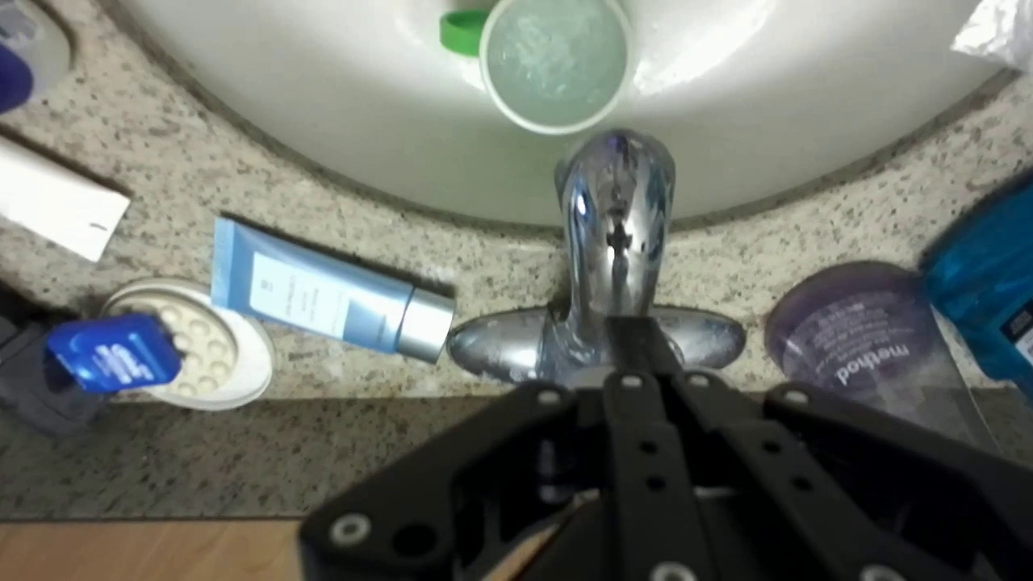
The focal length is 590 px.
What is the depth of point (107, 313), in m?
0.308
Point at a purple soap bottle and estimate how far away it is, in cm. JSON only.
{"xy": [855, 339], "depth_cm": 26.8}
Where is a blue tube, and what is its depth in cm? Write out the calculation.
Position in the image: (323, 291)
Endpoints: (212, 257), (445, 341)
Size in pixels = √((445 - 212)² + (341 - 257)²) = 248 px
Actual size ≈ 11.9 cm
Distance from the camera = focal length · actual size / size in pixels = 590 · 11.9 / 248 = 28.3 cm
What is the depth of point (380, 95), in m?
0.331
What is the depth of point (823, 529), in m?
0.077
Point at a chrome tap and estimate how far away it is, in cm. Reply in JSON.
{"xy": [617, 226], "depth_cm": 20.1}
